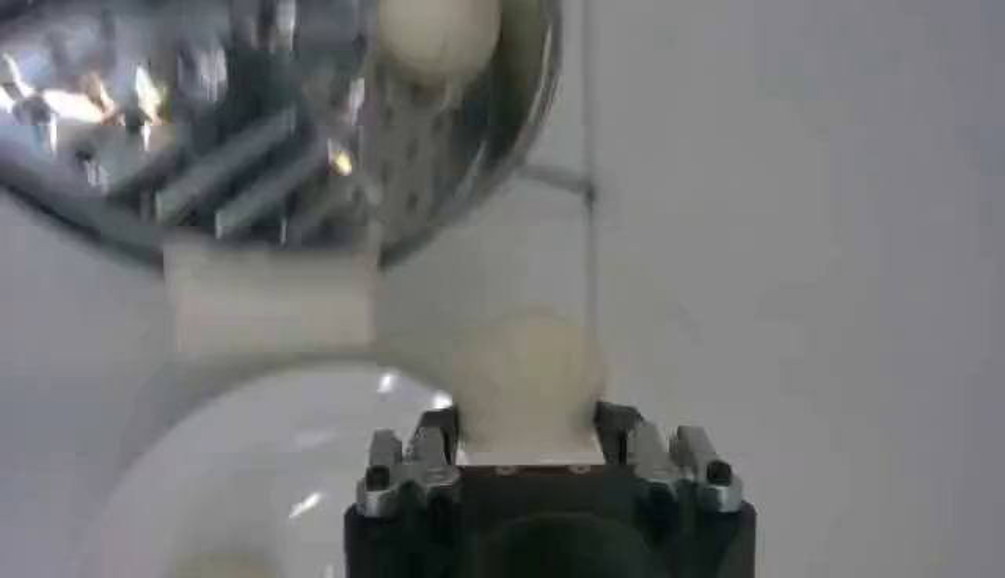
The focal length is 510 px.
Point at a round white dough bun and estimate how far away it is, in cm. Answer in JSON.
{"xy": [437, 35], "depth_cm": 29.6}
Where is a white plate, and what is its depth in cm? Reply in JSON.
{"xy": [239, 490], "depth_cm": 36.0}
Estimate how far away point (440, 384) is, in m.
0.45
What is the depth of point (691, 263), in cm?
61.1
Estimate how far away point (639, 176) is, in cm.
59.0
